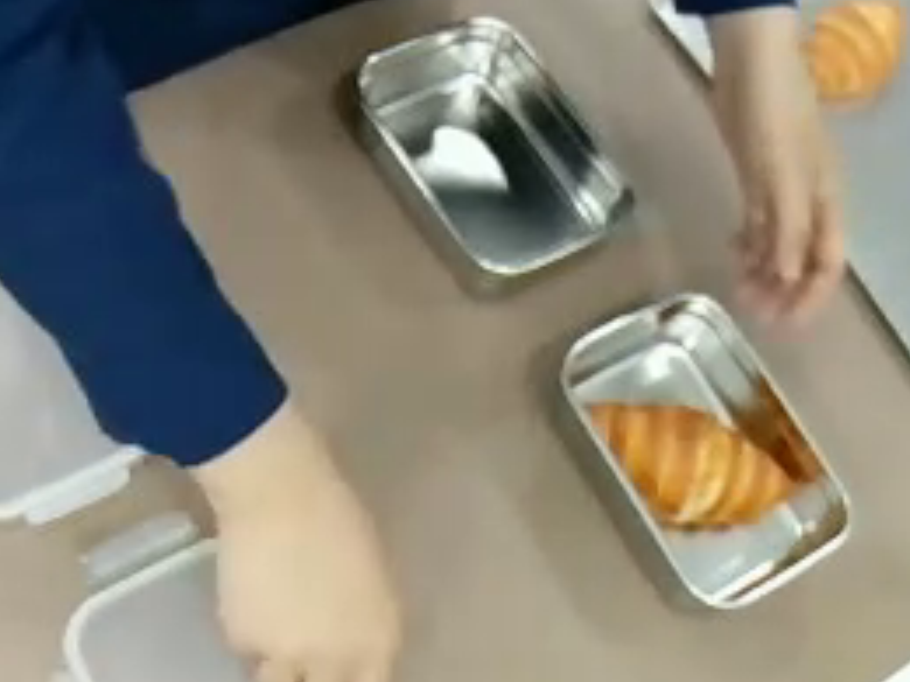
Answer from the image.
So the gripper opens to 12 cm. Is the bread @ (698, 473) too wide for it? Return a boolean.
False
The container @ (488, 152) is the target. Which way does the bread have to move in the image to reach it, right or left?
Left.
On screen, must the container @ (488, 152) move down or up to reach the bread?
Down.
